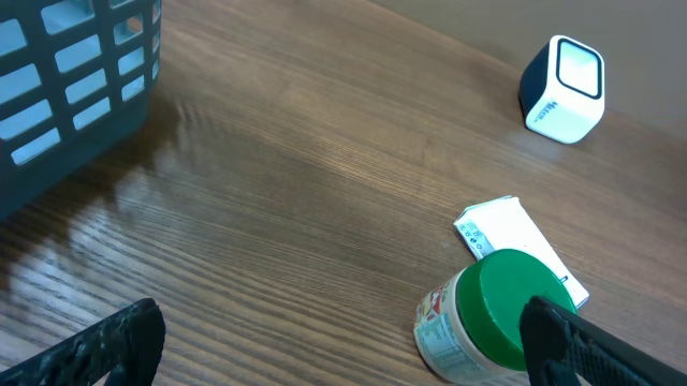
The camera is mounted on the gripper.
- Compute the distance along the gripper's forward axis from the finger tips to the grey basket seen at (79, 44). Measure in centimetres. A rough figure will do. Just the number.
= 12
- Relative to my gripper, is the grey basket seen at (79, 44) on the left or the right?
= left
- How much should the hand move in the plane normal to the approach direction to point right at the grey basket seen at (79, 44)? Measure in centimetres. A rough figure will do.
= left 13 / up 6
